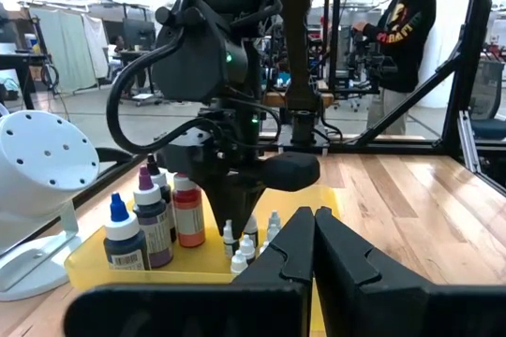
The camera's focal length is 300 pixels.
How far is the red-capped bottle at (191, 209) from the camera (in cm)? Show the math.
Actual size: about 3.2 cm
Endpoints: (174, 211), (201, 209)
Apparent size = sqrt((201 - 174)^2 + (211 - 209)^2) = 27 px
Depth = focal length * actual size / apparent size = 300 * 3.2 / 27 = 35.6 cm
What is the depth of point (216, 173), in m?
0.289
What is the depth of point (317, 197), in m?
0.413
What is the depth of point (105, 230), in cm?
26.6
